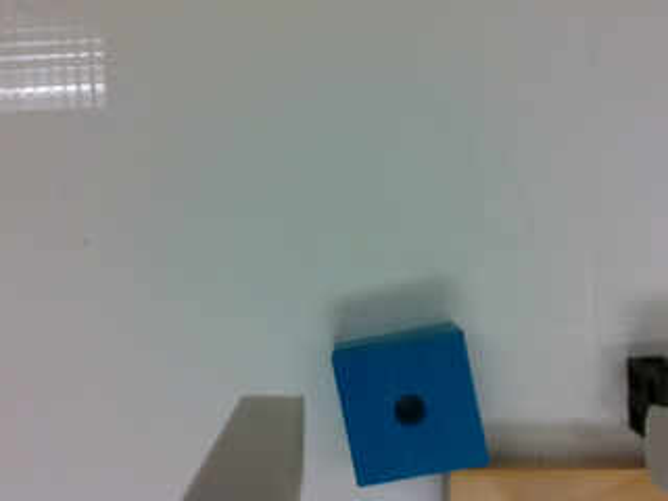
Query: Quick one: depth of the surface at [545, 195]?
[a] 16.1 centimeters [b] 75.9 centimeters [c] 164.8 centimeters [d] 34.9 centimeters
Result: d
Query: What's the depth of the surface at [575, 222] in this frame?
[a] 18.9 centimeters [b] 35.0 centimeters
Result: b
Query: Distance, the surface at [575, 222] to the surface at [203, 403]?
[a] 234.6 centimeters [b] 107.9 centimeters [c] 49.6 centimeters [d] 22.8 centimeters
Result: d
